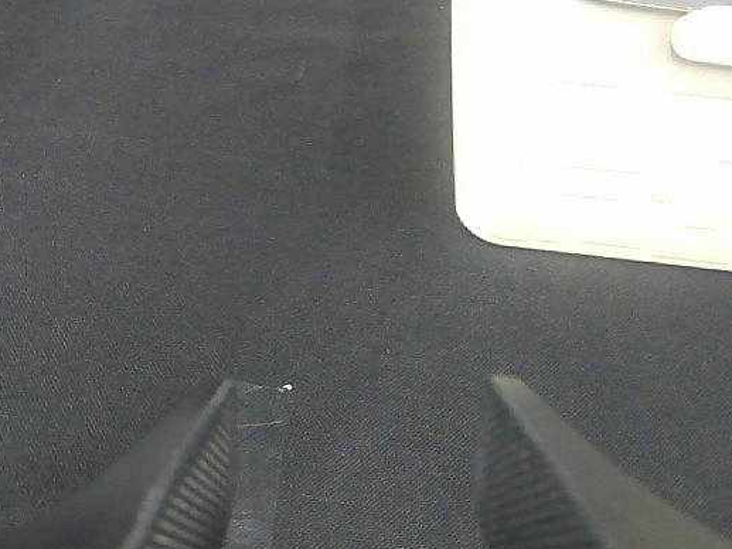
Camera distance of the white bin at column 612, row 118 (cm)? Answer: 36.3 cm from the camera.
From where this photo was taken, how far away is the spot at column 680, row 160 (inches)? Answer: Depth: 15.1 in.
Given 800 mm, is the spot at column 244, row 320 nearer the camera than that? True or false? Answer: true
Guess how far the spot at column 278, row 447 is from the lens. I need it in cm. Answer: It's 36.6 cm away.
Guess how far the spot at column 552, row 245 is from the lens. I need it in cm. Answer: It's about 45.6 cm away.
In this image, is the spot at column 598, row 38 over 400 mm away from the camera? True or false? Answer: false
